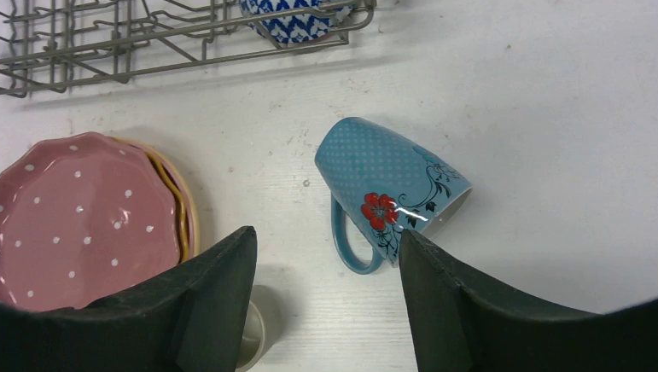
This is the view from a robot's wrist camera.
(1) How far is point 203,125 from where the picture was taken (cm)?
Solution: Roughly 37.3 cm.
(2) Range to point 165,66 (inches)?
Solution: Looks like 14.8 in.
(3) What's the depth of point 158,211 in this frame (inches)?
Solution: The depth is 13.0 in.
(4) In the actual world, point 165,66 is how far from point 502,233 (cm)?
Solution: Somewhere around 35.4 cm.
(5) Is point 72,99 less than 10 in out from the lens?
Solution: No.
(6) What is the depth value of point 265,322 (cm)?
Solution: Its depth is about 29.1 cm.
